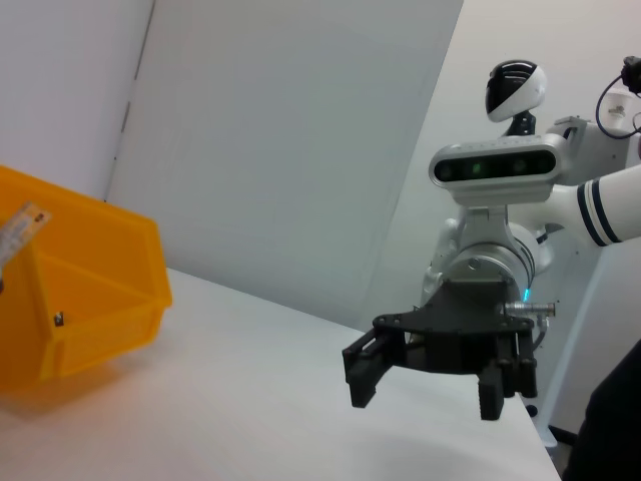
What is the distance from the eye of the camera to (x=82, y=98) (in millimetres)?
730

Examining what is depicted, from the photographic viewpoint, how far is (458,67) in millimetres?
2616

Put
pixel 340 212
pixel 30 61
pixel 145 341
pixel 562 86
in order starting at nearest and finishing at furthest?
pixel 145 341, pixel 30 61, pixel 340 212, pixel 562 86

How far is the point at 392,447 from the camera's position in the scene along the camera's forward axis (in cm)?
51.2

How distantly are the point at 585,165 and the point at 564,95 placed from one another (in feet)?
2.633

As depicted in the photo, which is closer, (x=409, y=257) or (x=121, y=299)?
(x=121, y=299)

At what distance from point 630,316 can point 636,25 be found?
1.224 meters

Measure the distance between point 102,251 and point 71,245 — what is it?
31 millimetres

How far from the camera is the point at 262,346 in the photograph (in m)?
0.657

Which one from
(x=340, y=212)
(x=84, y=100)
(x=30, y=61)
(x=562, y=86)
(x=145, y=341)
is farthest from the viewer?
(x=562, y=86)

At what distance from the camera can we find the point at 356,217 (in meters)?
0.847

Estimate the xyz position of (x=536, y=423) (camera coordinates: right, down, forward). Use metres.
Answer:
(0.750, 0.608, 2.077)

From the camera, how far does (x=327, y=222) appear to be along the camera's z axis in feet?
2.794

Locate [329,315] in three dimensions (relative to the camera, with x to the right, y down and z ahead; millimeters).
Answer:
(22, 103, 871)

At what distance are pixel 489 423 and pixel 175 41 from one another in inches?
24.58

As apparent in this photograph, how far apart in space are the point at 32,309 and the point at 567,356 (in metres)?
1.962

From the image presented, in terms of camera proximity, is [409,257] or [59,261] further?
[409,257]

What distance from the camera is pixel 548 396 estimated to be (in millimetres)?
2060

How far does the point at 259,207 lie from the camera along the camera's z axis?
2.816ft

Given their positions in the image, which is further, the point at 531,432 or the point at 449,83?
the point at 449,83

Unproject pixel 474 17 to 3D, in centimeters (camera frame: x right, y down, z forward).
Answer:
(67.6, -95.2, 259.3)

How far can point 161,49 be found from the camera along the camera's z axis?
2.759 feet

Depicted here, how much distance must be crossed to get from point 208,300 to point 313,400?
25.2 cm
